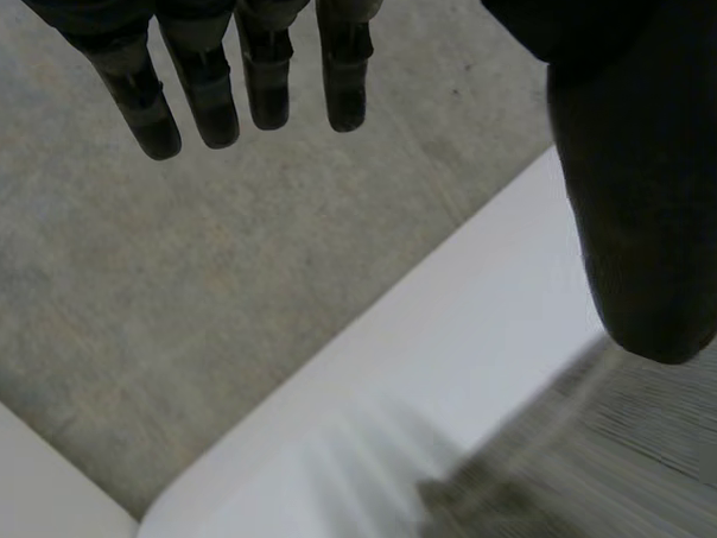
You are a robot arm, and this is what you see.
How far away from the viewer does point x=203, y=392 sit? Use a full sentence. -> Point x=203, y=392 has a depth from the camera of 56.9 cm.
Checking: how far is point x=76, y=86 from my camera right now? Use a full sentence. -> Point x=76, y=86 has a depth from the camera of 50.7 cm.
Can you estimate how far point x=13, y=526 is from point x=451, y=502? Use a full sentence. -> The distance separating point x=451, y=502 and point x=13, y=526 is roughly 36.8 cm.
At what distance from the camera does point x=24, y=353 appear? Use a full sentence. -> Relative to the camera, point x=24, y=353 sits at a depth of 50.8 cm.
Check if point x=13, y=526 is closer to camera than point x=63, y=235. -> yes
